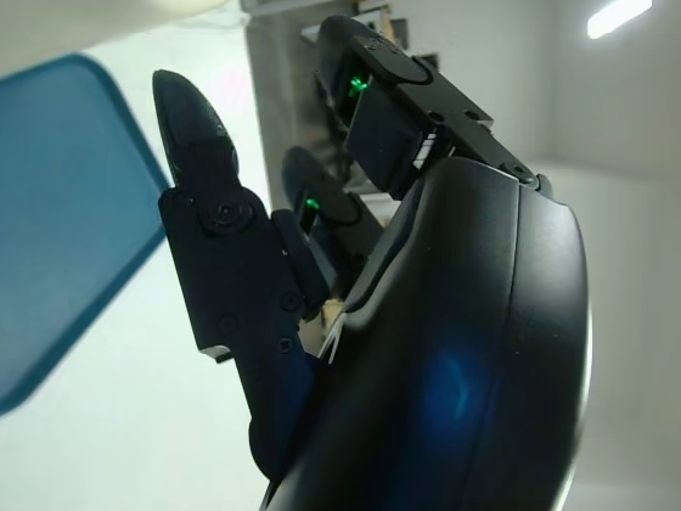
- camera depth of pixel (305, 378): 71 mm
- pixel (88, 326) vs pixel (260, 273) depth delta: 201 mm
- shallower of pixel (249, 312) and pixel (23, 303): pixel (249, 312)
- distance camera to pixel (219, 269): 75 mm
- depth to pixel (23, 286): 232 mm
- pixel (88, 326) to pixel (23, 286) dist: 58 mm
